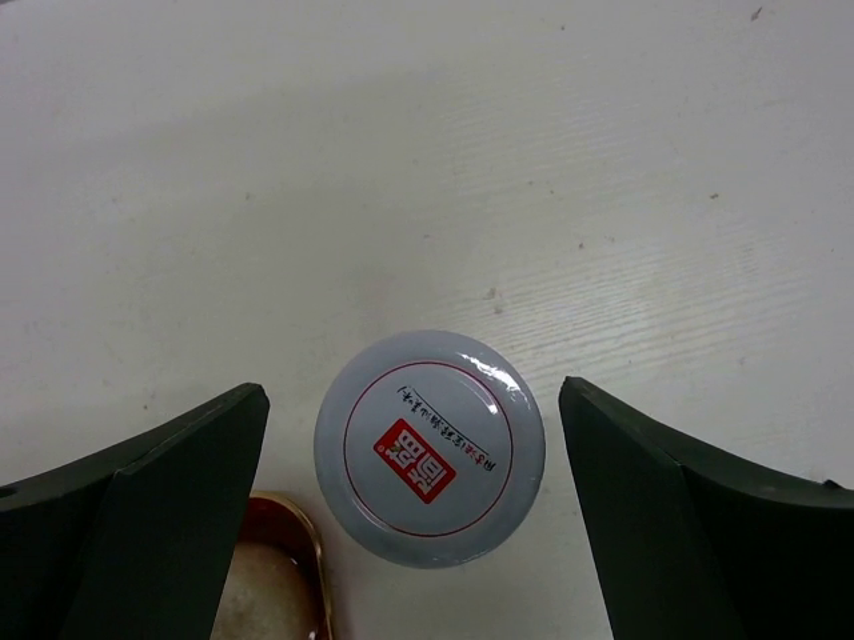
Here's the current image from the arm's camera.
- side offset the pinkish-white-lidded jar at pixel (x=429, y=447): 0.2 inches right
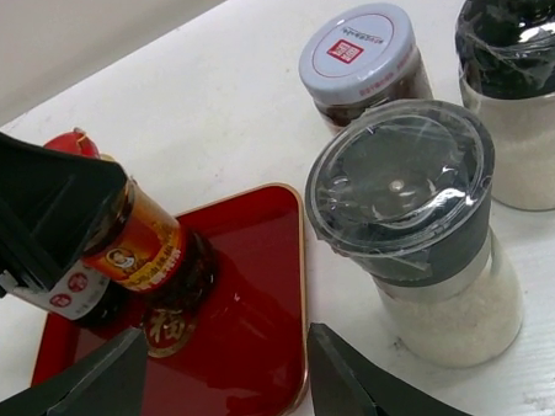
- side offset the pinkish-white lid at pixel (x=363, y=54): 2.7 inches right
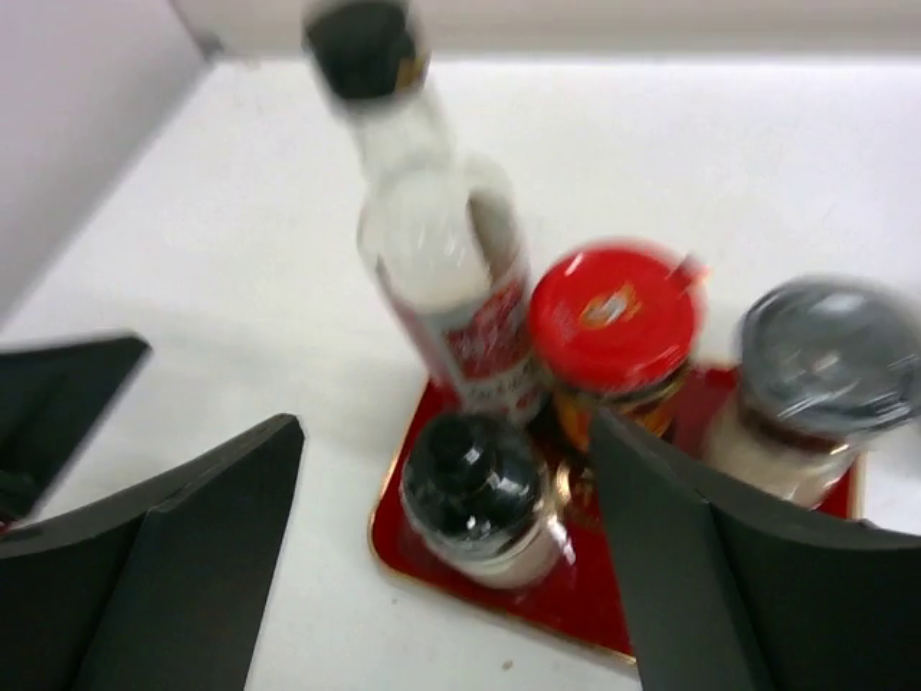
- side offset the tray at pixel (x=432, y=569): 0.5 inches left
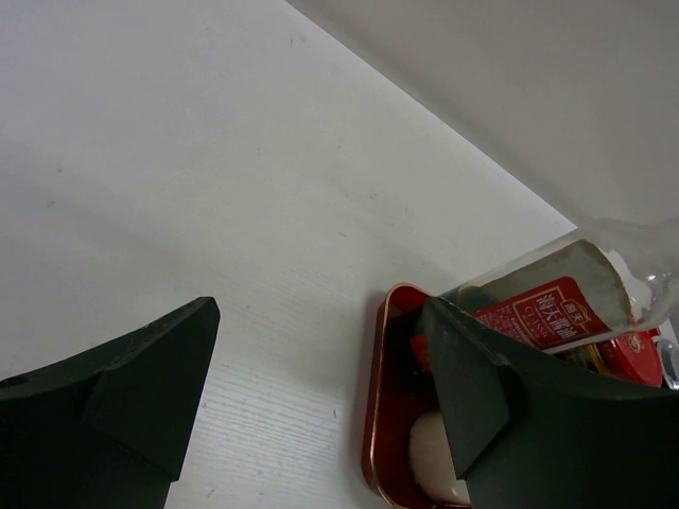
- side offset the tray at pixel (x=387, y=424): 1.8 inches right
